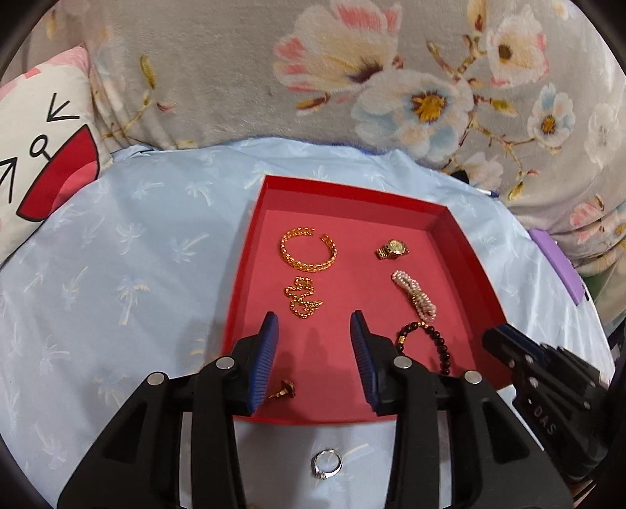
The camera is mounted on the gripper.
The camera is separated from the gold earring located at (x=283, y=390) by 6.1 in.
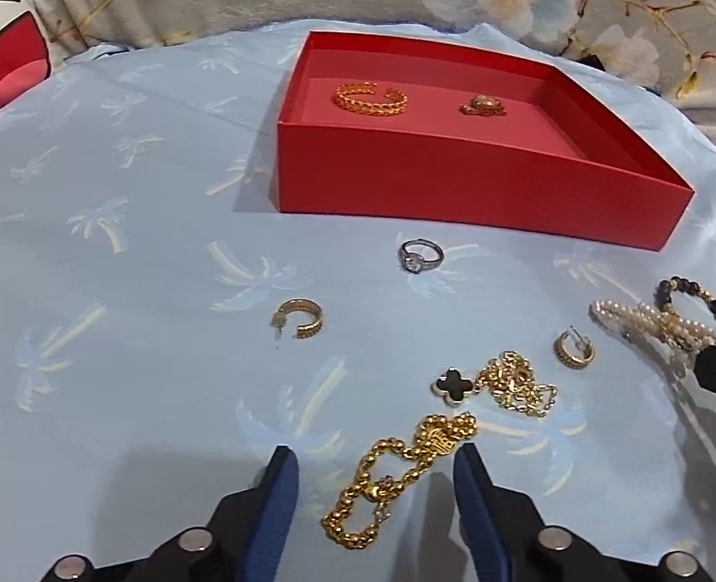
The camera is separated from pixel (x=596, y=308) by 7.5 in.
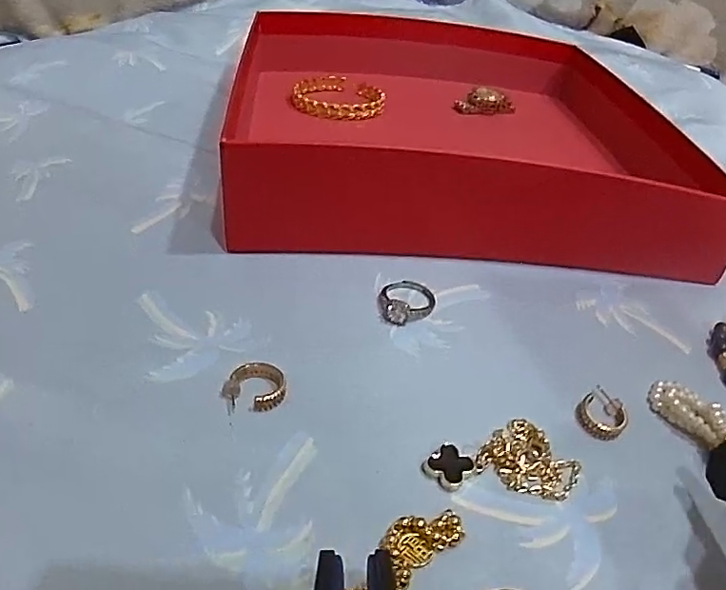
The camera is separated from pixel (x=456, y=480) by 6.1 in.
